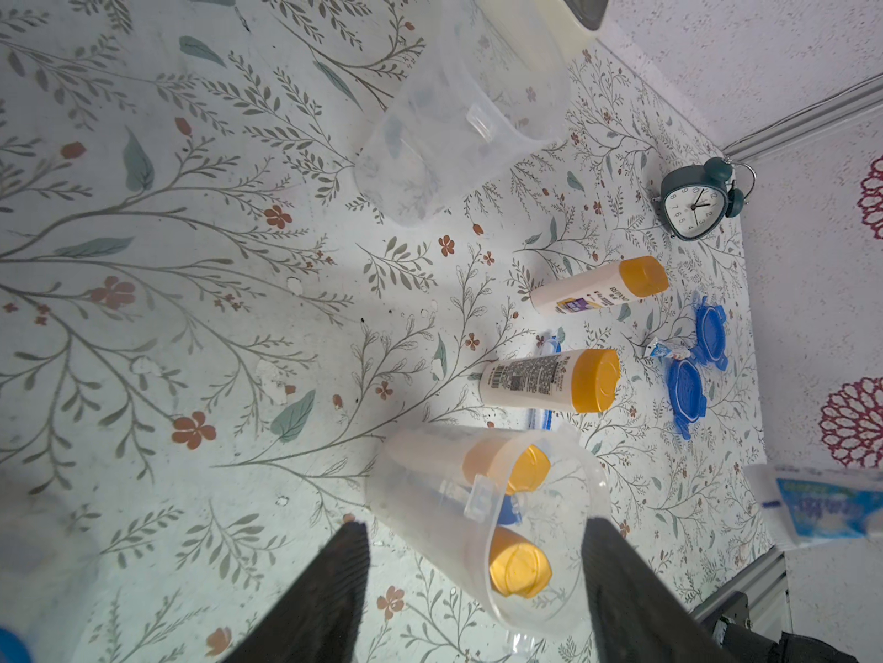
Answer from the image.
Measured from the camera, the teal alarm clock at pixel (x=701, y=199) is 0.499 meters away.
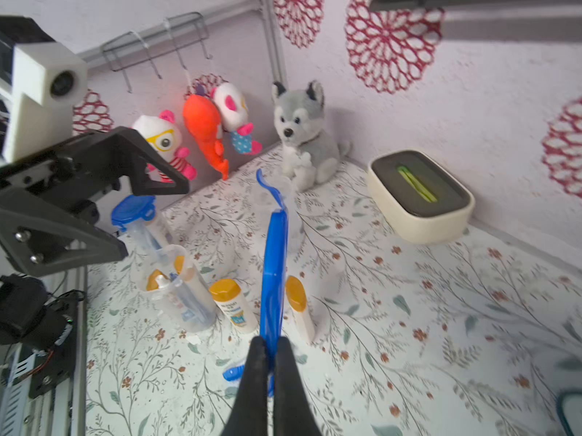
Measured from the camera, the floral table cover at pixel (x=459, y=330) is 0.343 meters away.
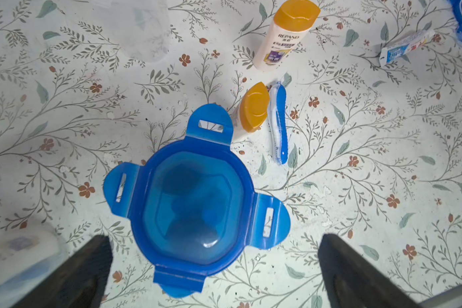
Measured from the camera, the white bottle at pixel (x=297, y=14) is 0.222 meters away.
